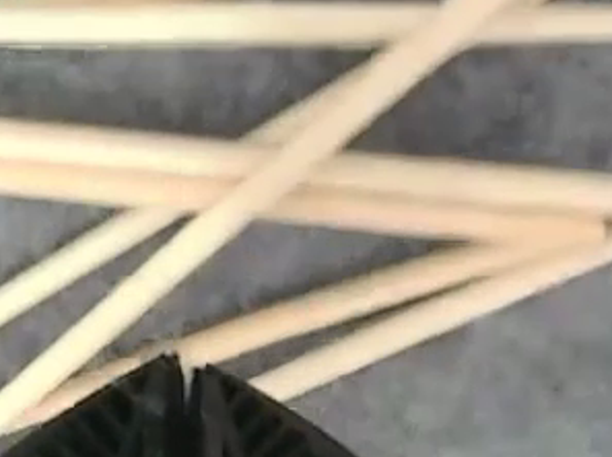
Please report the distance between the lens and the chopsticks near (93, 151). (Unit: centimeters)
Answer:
14.0cm
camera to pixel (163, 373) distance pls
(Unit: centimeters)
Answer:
12.2cm
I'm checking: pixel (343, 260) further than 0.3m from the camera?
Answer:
no
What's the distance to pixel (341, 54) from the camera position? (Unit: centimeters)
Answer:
14.4cm
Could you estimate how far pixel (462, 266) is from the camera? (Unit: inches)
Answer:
6.2in
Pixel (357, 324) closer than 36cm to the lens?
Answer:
yes
